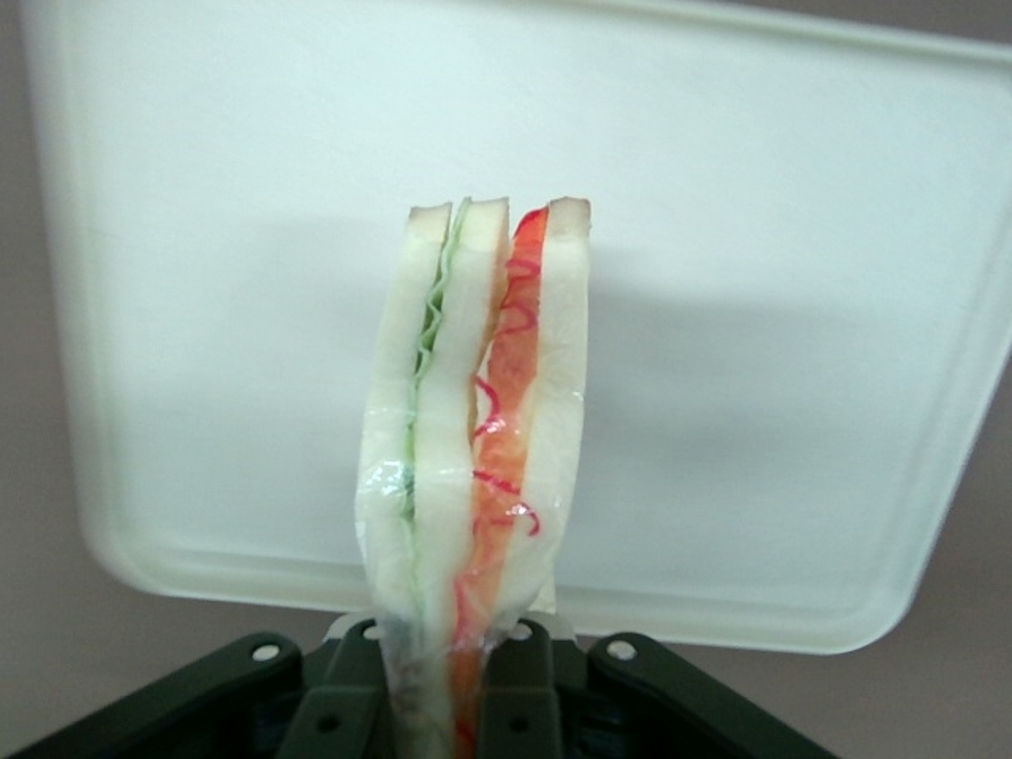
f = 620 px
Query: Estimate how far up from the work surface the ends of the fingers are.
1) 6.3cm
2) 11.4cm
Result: 2) 11.4cm
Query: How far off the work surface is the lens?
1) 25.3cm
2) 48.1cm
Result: 1) 25.3cm
